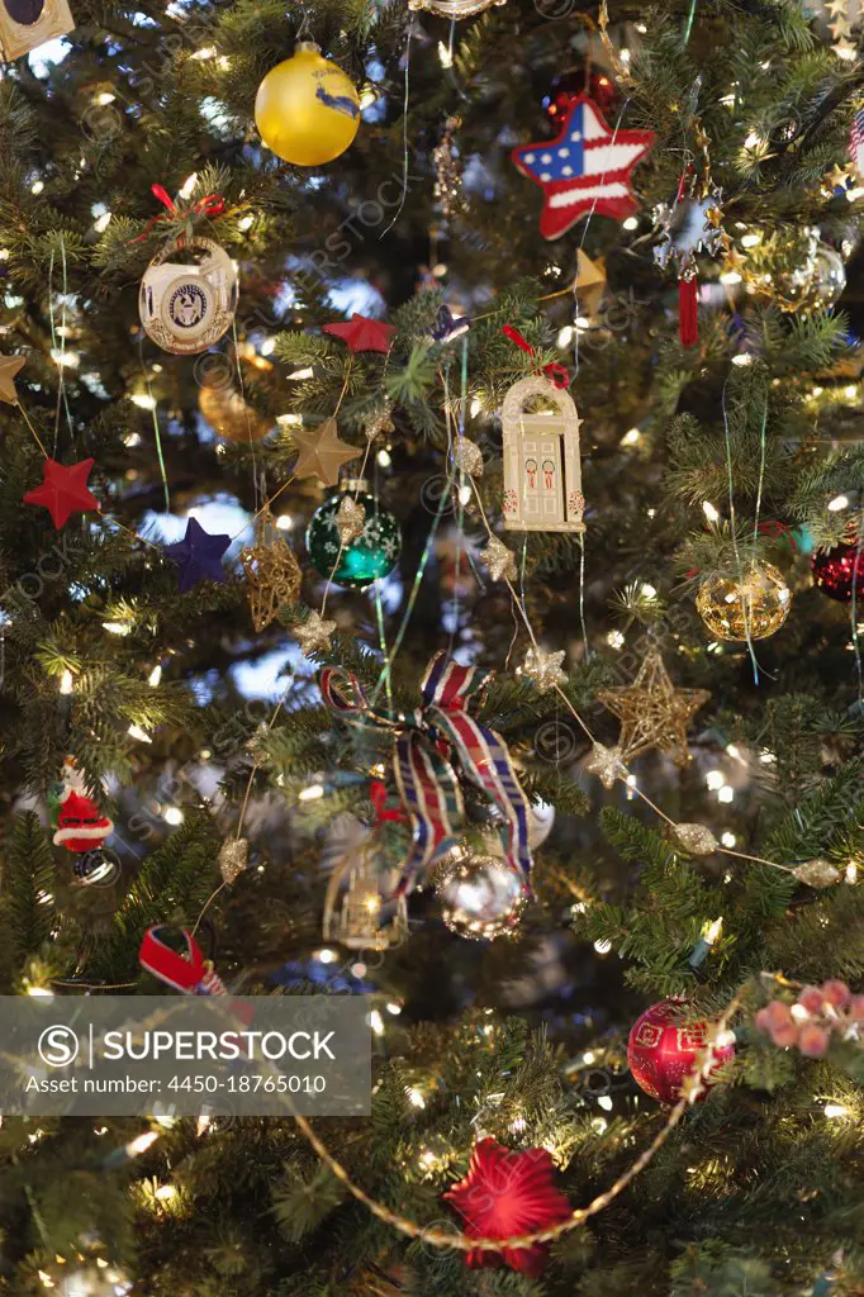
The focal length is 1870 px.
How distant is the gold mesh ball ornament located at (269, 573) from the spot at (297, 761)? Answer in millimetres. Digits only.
135
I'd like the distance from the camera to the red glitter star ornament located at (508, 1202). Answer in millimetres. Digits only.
998
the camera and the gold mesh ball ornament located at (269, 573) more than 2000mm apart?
nope
